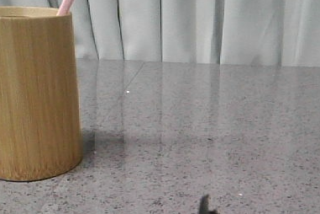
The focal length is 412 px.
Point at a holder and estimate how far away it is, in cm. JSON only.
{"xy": [24, 92], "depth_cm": 31.3}
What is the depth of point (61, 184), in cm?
33.8
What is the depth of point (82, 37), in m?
0.759
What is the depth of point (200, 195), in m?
0.328
